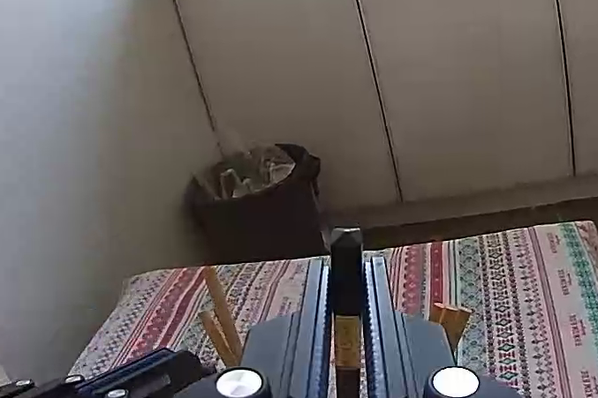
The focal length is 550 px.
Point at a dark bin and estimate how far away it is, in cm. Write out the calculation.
Position in the image: (271, 224)
Opposite edges: (188, 208), (317, 198)
Size in pixels = sqrt((317 - 188)^2 + (208 - 198)^2) = 129 px
Actual size ≈ 25.5 cm
Depth = focal length * actual size / size in pixels = 550 * 25.5 / 129 = 108.7 cm
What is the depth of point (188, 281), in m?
0.68
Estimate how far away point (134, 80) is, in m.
0.94
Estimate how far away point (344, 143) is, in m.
1.18
